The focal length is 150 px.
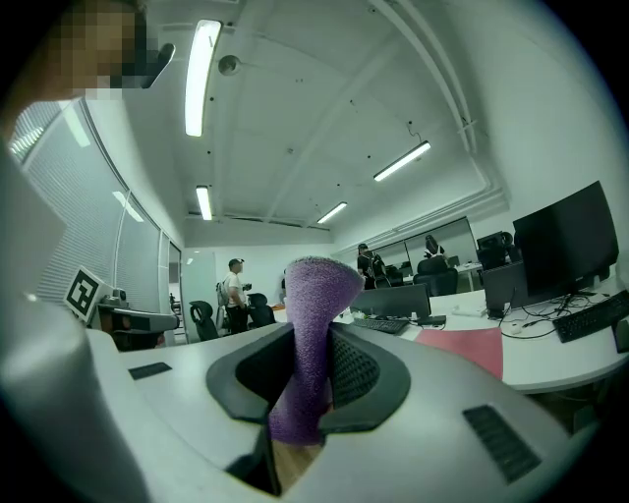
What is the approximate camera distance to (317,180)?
3.374m

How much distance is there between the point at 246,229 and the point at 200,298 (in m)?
2.356

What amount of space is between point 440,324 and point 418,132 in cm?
324.1

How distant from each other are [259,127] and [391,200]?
3.608m

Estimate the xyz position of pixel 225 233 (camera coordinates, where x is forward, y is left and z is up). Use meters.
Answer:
(4.017, 2.537, 0.468)

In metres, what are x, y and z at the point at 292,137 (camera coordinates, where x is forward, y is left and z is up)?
(2.208, 0.335, 1.943)

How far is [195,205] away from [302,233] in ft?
11.797

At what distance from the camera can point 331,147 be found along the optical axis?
8.219 feet

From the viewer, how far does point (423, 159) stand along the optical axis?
2.647 m

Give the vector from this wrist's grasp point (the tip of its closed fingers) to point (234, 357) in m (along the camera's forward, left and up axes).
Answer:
(-0.053, 0.027, 0.005)

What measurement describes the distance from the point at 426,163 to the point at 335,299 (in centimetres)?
431.3

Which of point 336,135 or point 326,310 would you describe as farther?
point 336,135

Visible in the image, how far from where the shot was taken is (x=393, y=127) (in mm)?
2019

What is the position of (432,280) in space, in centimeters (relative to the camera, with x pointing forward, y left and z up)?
(135.2, -132.9, -34.4)

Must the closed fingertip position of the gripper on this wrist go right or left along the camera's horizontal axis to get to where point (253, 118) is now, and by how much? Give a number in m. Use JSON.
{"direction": "left", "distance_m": 0.890}

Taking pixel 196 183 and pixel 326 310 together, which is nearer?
pixel 326 310

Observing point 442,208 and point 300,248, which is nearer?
point 442,208

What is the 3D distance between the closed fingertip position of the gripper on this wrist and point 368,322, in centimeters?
112.2

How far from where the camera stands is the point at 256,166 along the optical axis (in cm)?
272.4

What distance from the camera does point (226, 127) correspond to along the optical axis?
1.754 metres

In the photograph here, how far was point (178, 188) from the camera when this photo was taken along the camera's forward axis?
2.572 metres

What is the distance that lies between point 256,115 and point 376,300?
288.7 cm

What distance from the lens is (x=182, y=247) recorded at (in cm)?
312.3

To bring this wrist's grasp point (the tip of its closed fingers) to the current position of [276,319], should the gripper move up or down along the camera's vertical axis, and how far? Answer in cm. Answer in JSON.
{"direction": "down", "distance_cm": 91.2}

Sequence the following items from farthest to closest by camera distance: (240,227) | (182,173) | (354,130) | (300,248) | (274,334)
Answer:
1. (300,248)
2. (240,227)
3. (182,173)
4. (354,130)
5. (274,334)

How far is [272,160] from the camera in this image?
264.9 cm

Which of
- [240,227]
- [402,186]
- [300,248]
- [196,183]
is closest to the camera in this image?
[196,183]
